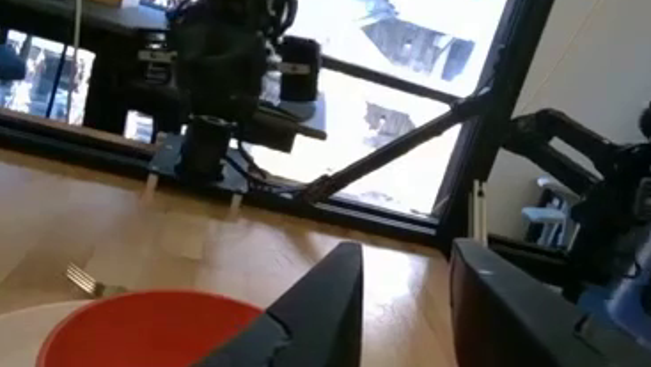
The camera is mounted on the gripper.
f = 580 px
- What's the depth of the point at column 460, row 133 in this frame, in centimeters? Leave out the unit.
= 80.0
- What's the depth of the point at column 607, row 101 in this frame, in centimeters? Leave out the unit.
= 329.5
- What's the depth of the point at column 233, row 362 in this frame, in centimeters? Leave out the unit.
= 6.3
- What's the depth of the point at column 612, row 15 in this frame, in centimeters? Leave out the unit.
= 314.4
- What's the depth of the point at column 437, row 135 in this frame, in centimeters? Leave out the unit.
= 76.7
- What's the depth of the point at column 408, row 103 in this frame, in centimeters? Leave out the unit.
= 345.4
